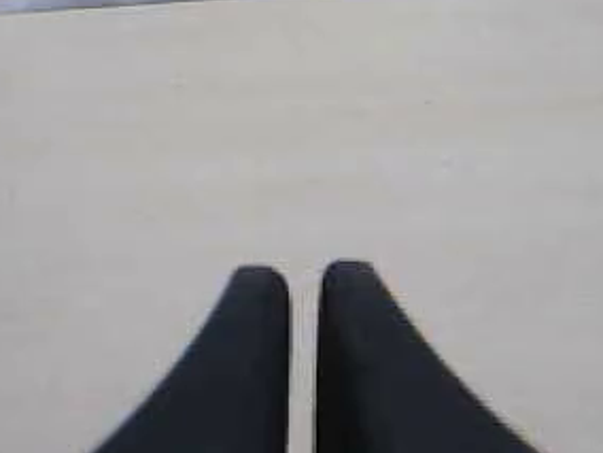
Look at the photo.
How much distance separates the camera from the spot at pixel 349,332? I need it in centimeters. Answer in a sentence. Answer: It's roughly 9.9 centimetres from the lens.
How much distance separates the camera from the spot at pixel 279,122? I need it in centimeters. Answer in a sentence. Answer: It's roughly 57.5 centimetres from the lens.
How much distance separates the camera from the spot at pixel 533,135? I need it in centimeters. Answer in a sentence. Answer: It's roughly 54.5 centimetres from the lens.
